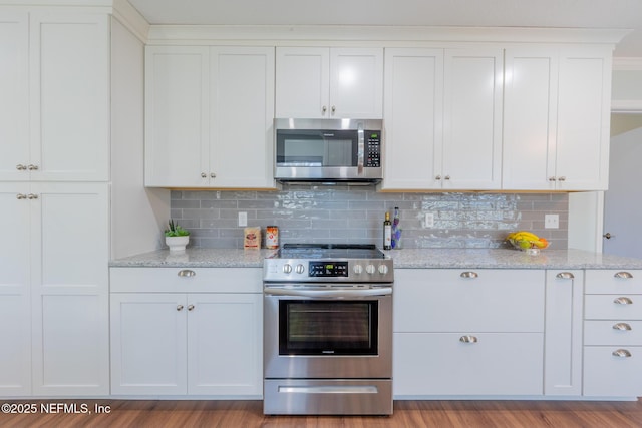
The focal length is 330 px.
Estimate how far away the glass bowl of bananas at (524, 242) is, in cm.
236.1
